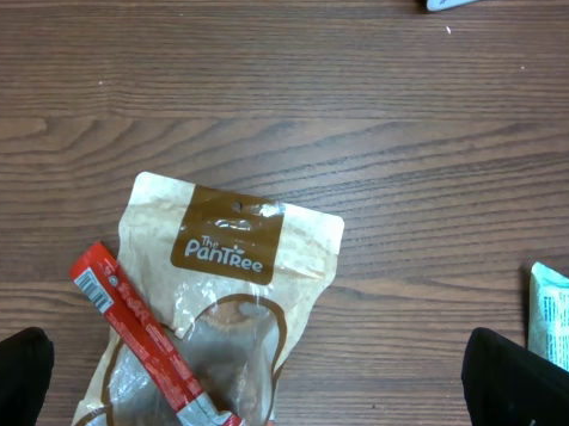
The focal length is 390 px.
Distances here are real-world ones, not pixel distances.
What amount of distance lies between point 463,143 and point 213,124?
0.190 metres

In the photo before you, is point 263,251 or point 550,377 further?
point 263,251

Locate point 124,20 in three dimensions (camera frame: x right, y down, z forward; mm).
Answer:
(-122, -147, 285)

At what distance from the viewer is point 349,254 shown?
0.959 feet

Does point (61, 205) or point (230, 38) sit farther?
point (230, 38)

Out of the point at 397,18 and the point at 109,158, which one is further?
the point at 397,18

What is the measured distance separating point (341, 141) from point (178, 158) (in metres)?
0.122

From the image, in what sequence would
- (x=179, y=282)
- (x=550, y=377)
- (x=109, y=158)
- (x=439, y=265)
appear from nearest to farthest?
(x=550, y=377)
(x=179, y=282)
(x=109, y=158)
(x=439, y=265)

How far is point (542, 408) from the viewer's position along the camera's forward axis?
0.069 m

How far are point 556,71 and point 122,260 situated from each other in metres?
0.359

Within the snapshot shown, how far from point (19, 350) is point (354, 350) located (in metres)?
0.247

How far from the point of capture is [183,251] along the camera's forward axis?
255mm

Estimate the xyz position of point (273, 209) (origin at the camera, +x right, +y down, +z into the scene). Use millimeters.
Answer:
(-9, -3, 283)

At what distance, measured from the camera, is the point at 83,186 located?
274mm

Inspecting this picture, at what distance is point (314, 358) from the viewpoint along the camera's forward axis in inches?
11.22

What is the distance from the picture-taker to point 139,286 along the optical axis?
0.851 feet

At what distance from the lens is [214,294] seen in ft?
0.831

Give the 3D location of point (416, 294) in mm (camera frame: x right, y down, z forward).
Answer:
(97, 60, 296)

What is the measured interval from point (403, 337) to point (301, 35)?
0.240m

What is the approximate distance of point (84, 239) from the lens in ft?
0.892

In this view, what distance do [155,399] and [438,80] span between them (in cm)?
30.9

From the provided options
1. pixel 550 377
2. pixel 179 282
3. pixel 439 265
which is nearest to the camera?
pixel 550 377

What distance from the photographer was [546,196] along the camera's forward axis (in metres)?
0.311
